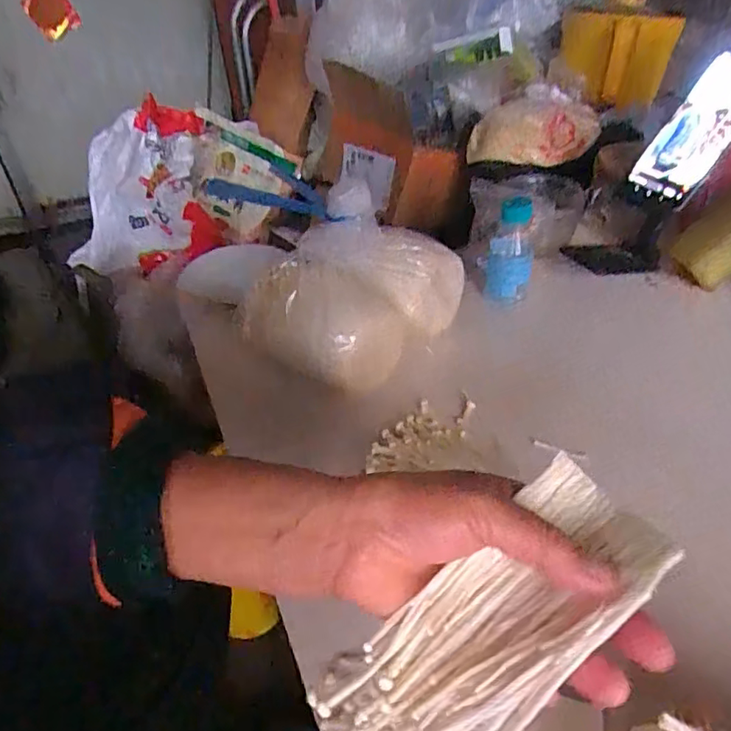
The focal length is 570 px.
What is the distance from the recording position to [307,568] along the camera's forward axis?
24.6 cm

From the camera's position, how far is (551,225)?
58.5 cm

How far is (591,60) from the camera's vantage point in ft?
2.557

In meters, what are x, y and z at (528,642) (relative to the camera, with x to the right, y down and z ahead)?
(0.063, 0.107, 0.219)

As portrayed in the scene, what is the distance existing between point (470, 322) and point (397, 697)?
410 mm

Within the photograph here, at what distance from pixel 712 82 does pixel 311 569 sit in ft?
1.921

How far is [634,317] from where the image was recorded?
1.950 ft

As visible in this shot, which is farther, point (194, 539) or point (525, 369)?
point (525, 369)

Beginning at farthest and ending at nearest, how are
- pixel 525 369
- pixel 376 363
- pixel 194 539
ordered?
1. pixel 525 369
2. pixel 376 363
3. pixel 194 539

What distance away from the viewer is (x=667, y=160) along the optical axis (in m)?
0.567

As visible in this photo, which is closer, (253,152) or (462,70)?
(462,70)

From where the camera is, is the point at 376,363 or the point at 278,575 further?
the point at 376,363

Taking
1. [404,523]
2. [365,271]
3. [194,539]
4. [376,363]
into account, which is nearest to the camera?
[404,523]

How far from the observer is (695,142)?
54.6cm

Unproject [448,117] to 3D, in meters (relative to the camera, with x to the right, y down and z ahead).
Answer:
(0.115, -0.345, 0.790)

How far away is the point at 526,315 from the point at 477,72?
1.206 ft

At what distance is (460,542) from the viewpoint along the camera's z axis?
23.1cm

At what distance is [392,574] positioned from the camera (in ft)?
0.785

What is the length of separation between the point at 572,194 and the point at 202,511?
0.527m

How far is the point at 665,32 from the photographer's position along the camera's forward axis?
74.4 cm

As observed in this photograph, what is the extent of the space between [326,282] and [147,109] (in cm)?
60.8

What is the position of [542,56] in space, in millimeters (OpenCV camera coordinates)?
(271, -473, 868)

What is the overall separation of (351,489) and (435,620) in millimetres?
65
